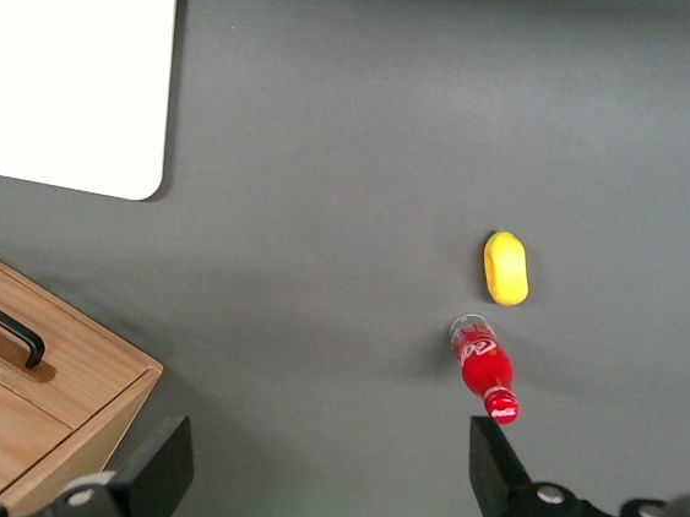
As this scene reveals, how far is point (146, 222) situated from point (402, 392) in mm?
389

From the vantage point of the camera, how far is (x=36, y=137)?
0.57m

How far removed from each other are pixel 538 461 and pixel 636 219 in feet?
1.11

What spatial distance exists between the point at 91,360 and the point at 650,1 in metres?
0.74

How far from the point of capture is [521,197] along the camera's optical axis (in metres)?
0.55

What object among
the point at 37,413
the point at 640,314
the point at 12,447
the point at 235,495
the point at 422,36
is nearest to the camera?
the point at 12,447

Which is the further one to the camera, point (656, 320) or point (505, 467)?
point (656, 320)

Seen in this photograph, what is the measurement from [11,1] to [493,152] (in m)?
0.57

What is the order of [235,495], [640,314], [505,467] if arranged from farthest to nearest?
[235,495]
[640,314]
[505,467]

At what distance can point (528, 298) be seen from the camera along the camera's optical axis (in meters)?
0.57

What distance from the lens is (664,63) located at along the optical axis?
0.51 metres

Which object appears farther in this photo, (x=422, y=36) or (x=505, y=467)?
(x=422, y=36)

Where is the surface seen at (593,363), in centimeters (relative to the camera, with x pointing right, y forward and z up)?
(31.5, 58.6, -13.3)

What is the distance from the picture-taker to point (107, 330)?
62.0cm

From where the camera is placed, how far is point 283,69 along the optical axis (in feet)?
1.76

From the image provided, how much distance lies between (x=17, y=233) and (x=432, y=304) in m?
0.53

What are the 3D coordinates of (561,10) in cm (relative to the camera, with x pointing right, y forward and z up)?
(23.4, 50.2, 26.8)

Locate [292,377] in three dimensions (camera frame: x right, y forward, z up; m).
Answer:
(-0.069, 0.619, -0.157)

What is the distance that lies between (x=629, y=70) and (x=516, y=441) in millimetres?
471

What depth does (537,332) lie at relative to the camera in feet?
1.91

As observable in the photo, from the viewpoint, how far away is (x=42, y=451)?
1.412ft

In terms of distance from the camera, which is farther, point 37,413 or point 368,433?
point 368,433

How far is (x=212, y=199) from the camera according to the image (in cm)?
57.5
